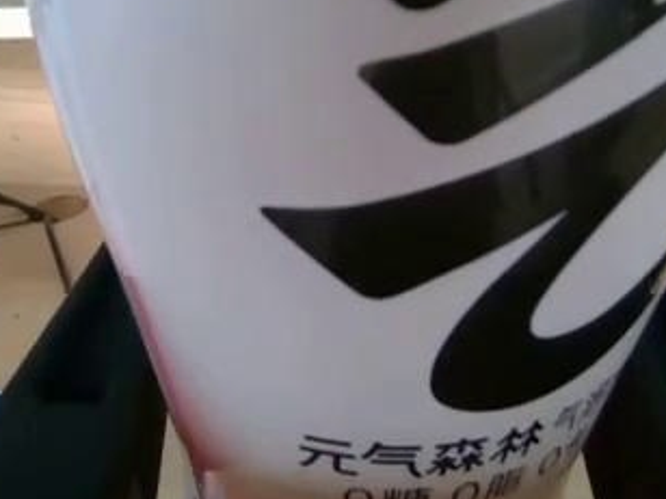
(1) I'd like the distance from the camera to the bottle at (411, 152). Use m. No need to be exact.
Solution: 0.05 metres.
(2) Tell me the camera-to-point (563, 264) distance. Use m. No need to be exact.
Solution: 0.06 metres.
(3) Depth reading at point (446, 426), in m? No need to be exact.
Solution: 0.07 metres.
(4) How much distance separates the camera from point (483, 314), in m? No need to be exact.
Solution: 0.06 metres.
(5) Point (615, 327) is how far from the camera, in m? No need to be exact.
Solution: 0.07 metres.
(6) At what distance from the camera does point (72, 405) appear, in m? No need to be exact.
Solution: 0.08 metres.
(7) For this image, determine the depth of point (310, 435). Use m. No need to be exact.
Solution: 0.07 metres.
